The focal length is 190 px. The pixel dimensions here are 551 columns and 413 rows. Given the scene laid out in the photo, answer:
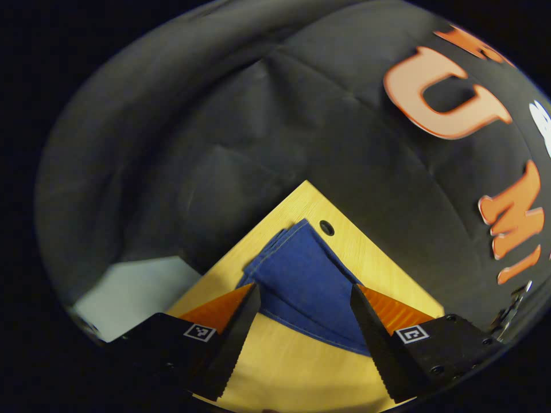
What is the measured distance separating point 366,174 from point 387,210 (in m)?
0.08

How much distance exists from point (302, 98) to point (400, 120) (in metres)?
0.14

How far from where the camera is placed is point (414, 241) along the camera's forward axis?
25.3 centimetres

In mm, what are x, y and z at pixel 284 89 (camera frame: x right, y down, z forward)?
(4, -200, 226)

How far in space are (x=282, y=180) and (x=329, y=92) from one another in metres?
0.19

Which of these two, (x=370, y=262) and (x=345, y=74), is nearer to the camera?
(x=345, y=74)

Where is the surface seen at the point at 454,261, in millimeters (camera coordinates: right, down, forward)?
(343, 124, 214)

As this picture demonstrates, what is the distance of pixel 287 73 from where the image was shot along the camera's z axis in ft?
0.68

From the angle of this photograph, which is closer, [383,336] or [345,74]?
[383,336]

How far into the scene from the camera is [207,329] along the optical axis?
6.9 centimetres

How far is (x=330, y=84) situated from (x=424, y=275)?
0.45 meters

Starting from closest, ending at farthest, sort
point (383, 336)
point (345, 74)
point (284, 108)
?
point (383, 336) → point (345, 74) → point (284, 108)

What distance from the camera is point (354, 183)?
0.871 feet

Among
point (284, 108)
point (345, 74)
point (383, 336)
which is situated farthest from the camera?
point (284, 108)

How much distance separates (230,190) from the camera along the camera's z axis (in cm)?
34.6

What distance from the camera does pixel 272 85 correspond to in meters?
0.23

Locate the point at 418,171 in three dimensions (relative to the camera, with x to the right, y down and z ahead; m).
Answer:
(0.198, -0.059, 0.198)

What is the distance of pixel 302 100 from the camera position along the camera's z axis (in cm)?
22.8

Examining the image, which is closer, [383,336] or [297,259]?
[383,336]

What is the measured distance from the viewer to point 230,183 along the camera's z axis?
1.138 feet

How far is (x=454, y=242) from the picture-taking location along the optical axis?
0.20 metres

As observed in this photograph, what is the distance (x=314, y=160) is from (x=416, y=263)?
30.6 cm

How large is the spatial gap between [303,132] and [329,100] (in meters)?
0.07
